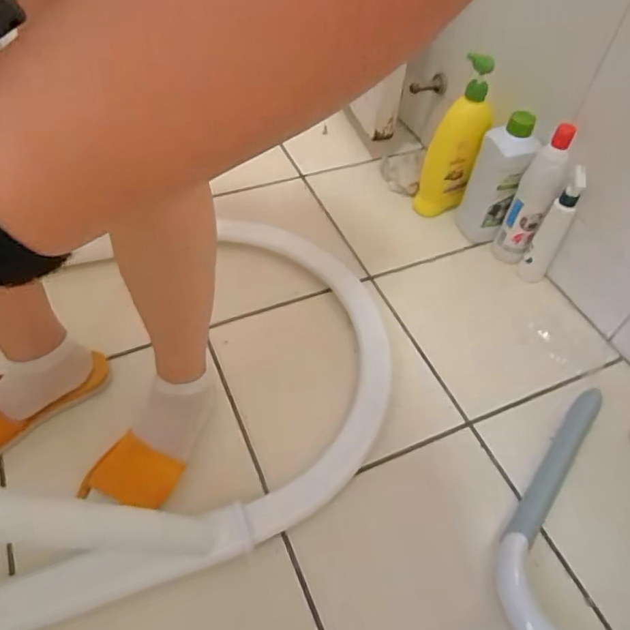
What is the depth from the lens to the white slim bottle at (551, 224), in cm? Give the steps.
Edge pixels: (585, 168), (525, 281)
Real size parallel to the image plane ~ 21.2 cm
Size in the image = sqrt((585 - 525)**2 + (281 - 168)**2) = 128 px
Focal length ~ 520 px
Distance from the camera = focal length * real size / size in the image = 520 * 21.2 / 128 = 86.1 cm
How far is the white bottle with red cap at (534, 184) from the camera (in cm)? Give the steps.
Edge pixels: (575, 126), (497, 259)
Real size parallel to the image plane ~ 25.6 cm
Size in the image = sqrt((575 - 497)**2 + (259 - 126)**2) = 154 px
Distance from the camera = focal length * real size / size in the image = 520 * 25.6 / 154 = 86.4 cm
